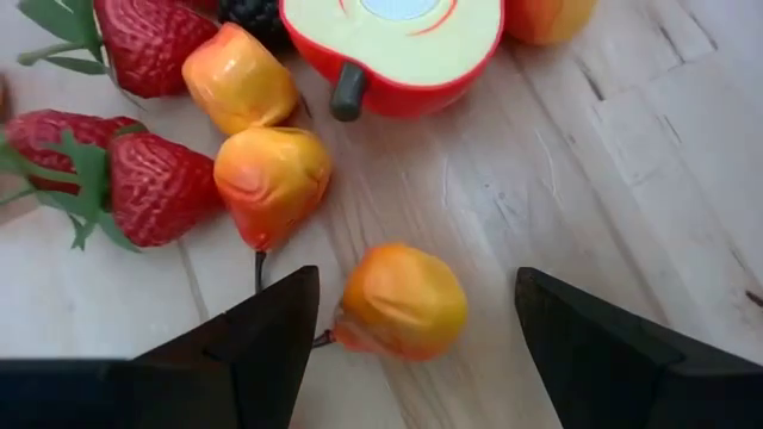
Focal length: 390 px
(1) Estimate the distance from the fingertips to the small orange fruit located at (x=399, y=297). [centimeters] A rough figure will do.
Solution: 2 cm
